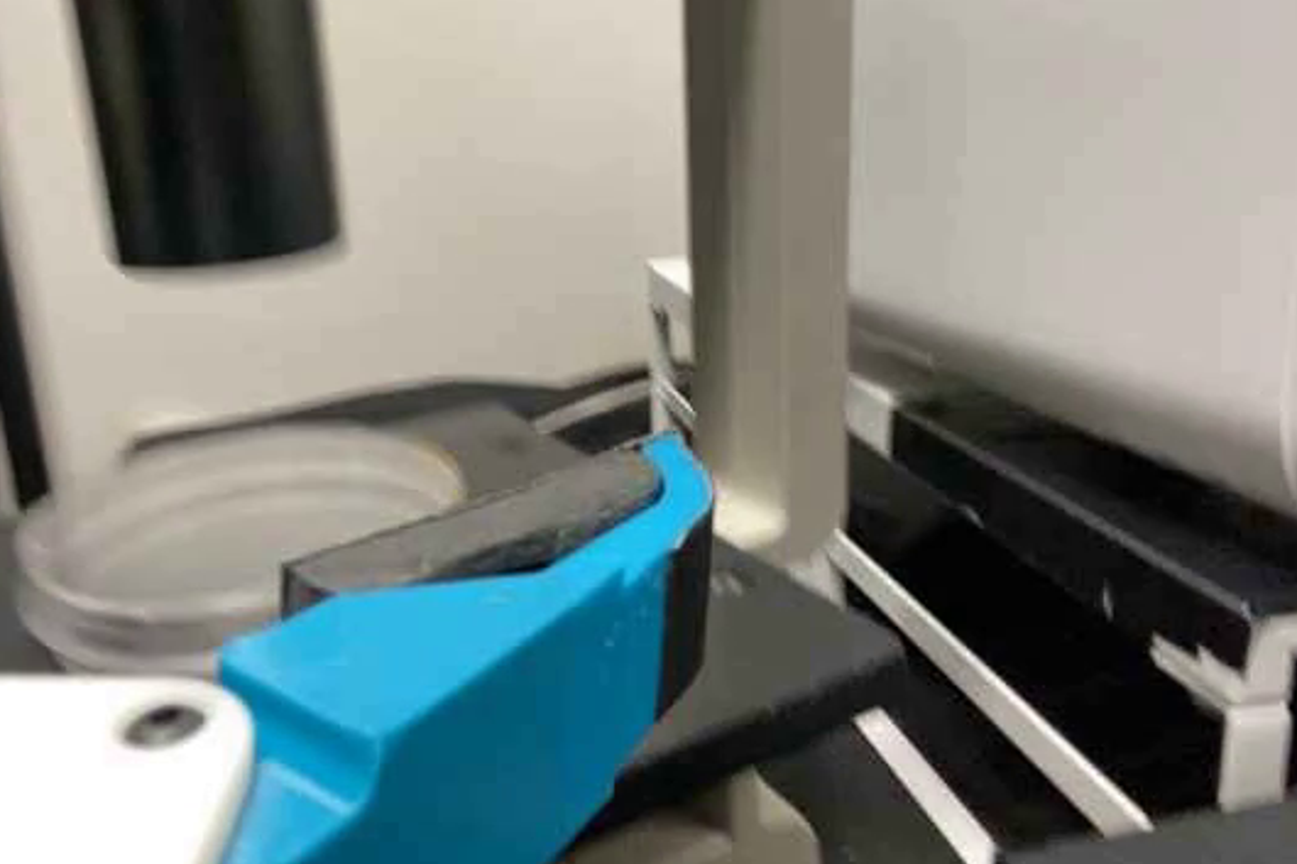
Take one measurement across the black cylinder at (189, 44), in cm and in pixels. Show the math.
Physical span ≈ 3.7 cm
Edge pixels: (86, 62), (311, 23)
Span in the image = √((311 - 86)² + (62 - 23)²) = 228 px
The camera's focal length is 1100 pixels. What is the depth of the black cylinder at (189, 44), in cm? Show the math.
Distance from the camera = focal length · physical span / span in the image = 1100 · 3.7 / 228 = 17.9 cm
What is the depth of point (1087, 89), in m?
0.289
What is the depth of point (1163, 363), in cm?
27.0
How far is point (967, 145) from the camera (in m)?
0.340
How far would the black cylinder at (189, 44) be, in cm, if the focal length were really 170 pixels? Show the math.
Distance from the camera = focal length · physical span / span in the image = 170 · 3.7 / 228 = 2.8 cm
